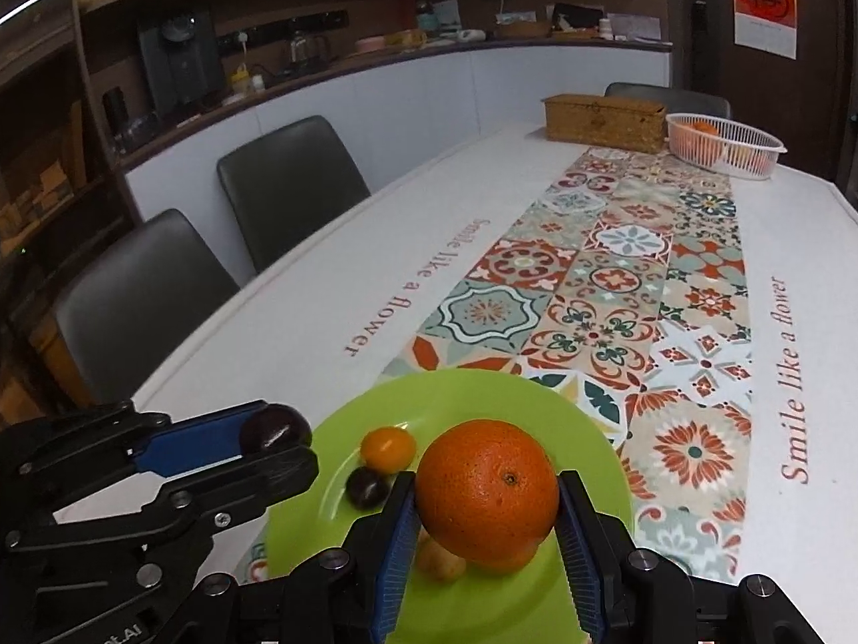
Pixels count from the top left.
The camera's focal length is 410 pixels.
the smaller orange seen at (387, 448) measured width = 34 mm
the orange fruit seen at (486, 490)_width = 39 mm
the smaller orange seen at (387, 448) to the green plate seen at (479, 638) dist = 123 mm
